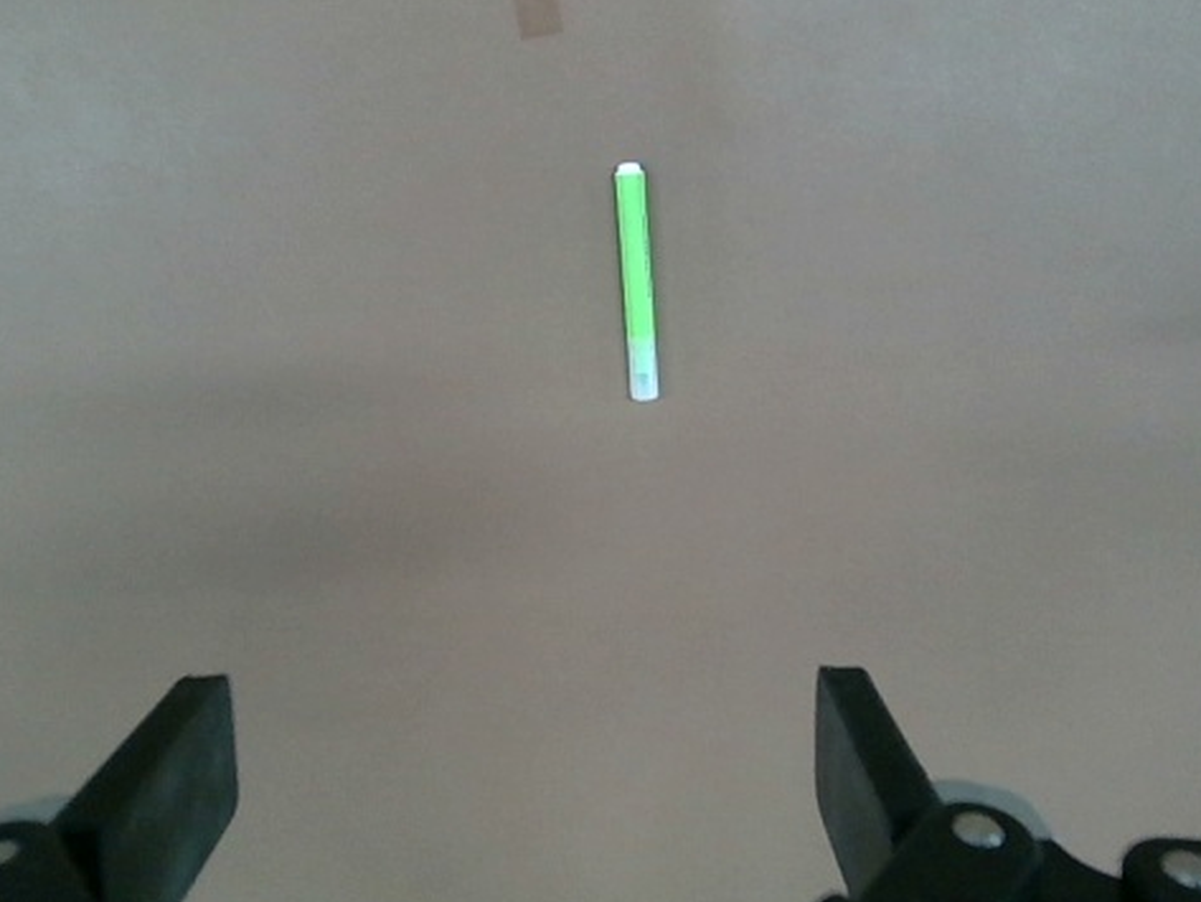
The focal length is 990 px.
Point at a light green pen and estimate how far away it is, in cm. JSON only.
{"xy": [630, 179], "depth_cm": 54.2}
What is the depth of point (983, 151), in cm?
54.3
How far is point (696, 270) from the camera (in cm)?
55.6
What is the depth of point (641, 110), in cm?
54.5
